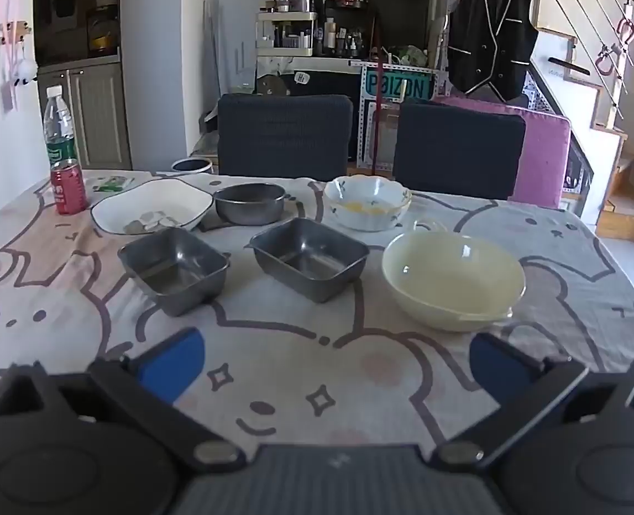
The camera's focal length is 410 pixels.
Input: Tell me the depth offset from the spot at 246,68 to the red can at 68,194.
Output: Approx. -192.3 centimetres.
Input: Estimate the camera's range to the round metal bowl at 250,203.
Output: Approx. 63.4 centimetres.
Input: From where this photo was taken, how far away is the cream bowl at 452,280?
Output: Approx. 53.5 centimetres.
